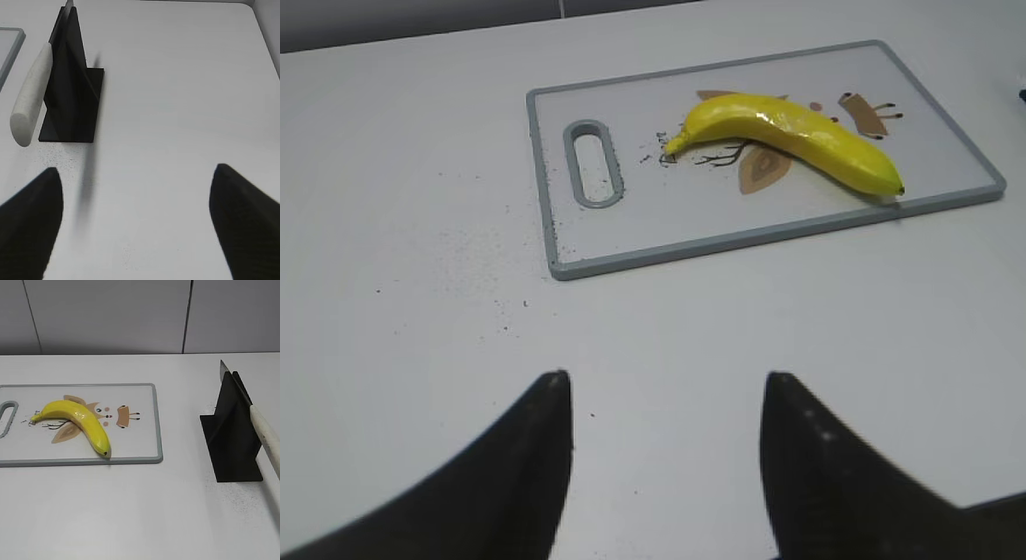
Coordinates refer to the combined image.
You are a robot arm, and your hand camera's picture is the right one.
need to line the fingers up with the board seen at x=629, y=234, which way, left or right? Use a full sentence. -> Compared with the jaws, the board seen at x=629, y=234 is off to the left.
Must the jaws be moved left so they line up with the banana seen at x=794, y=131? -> no
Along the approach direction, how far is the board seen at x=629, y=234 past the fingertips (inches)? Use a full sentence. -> Depth-wise, along the approach, the board seen at x=629, y=234 lies in front of the fingers by 11.7 inches.
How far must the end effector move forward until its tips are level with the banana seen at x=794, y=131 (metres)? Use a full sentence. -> Looking down the gripper's axis, the fingertips are behind the banana seen at x=794, y=131 by 0.346 metres.
